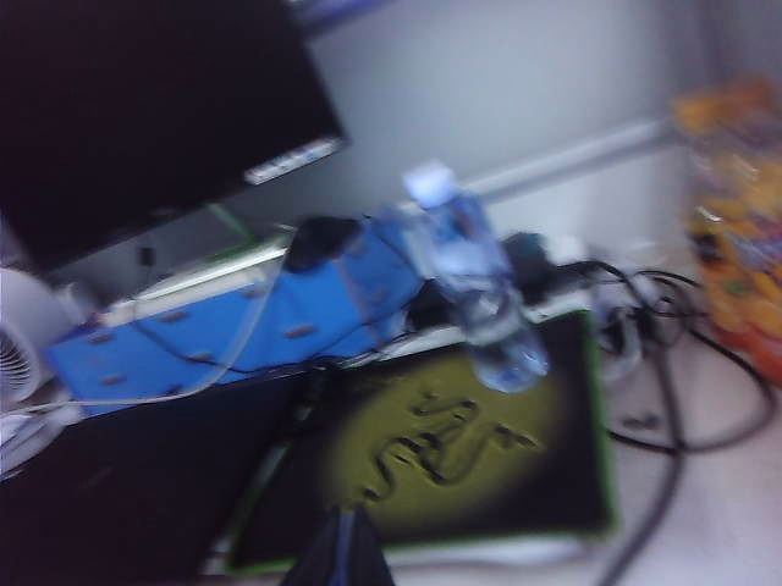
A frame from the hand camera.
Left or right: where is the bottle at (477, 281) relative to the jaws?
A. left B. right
B

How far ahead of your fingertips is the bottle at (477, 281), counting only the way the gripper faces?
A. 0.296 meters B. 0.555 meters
A

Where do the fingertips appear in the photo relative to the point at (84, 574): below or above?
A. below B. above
B

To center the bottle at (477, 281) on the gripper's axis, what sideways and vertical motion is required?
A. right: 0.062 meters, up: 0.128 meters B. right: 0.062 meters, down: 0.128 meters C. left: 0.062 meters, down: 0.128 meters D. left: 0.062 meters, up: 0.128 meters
B

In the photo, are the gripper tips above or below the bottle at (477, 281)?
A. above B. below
B

